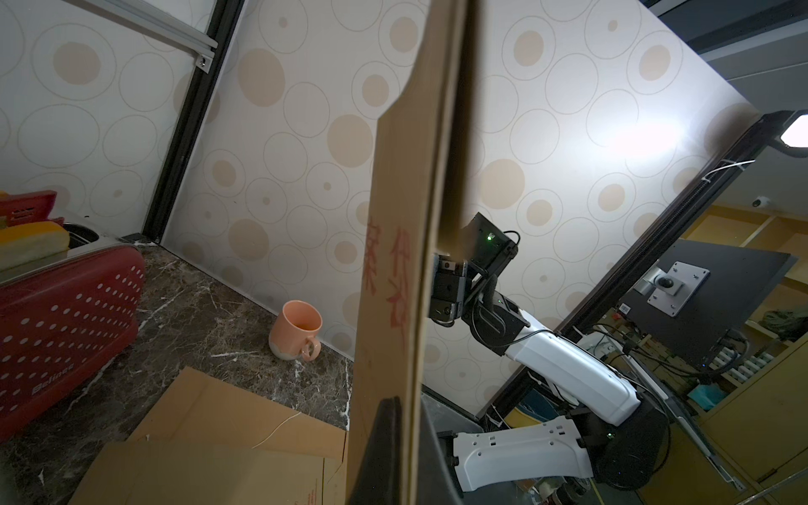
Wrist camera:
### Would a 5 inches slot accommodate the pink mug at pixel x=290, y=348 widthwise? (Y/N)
Y

